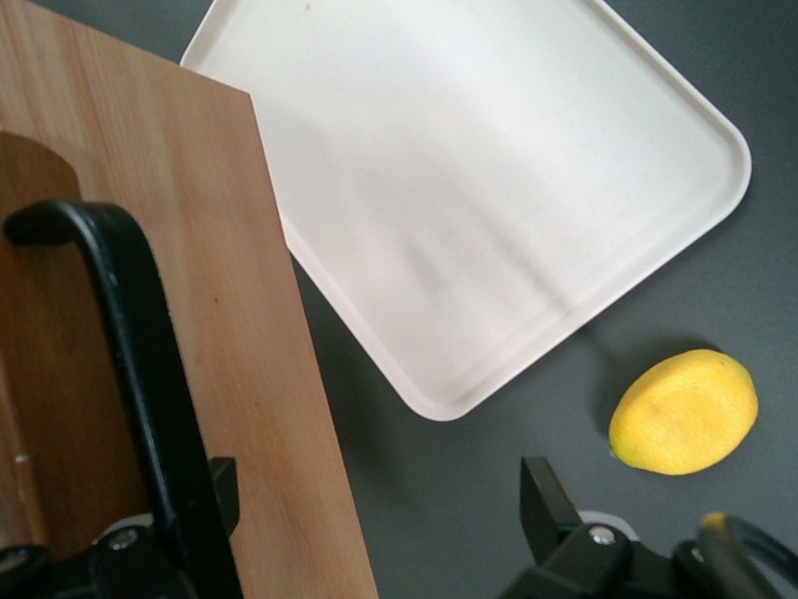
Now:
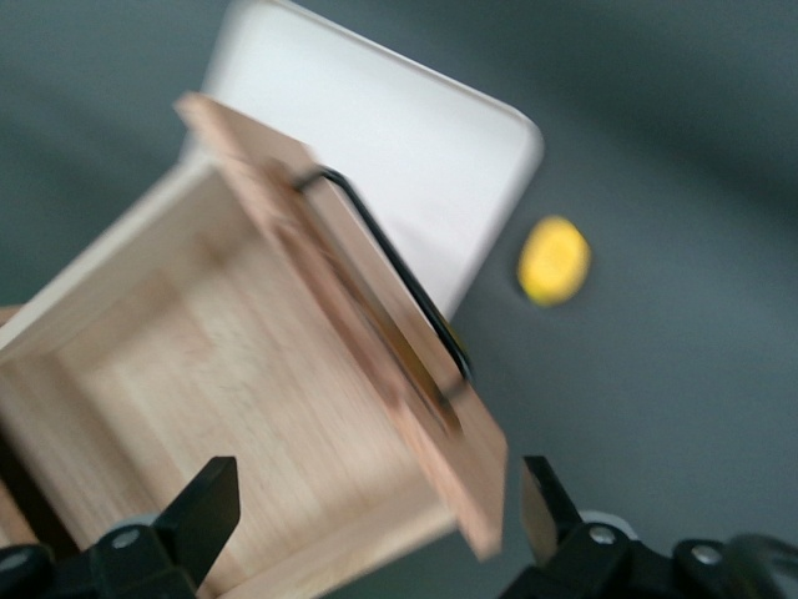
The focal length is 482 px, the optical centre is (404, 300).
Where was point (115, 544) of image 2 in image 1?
on the gripper
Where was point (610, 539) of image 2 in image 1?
on the gripper
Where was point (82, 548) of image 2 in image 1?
on the gripper
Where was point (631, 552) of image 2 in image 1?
on the gripper
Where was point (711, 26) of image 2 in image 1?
out of view
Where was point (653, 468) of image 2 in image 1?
out of view
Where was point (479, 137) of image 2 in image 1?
[648, 151]
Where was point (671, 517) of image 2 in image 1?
out of view
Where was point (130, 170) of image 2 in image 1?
[137, 35]
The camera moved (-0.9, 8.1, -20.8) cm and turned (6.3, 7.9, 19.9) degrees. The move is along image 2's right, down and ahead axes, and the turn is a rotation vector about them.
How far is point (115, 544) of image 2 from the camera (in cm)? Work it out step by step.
Same point in image 1: it moves with the camera, so can't triangulate
Depth by eye ≈ 9.6 cm
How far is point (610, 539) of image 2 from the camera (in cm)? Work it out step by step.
Same point in image 1: it moves with the camera, so can't triangulate
Depth by eye ≈ 9.3 cm
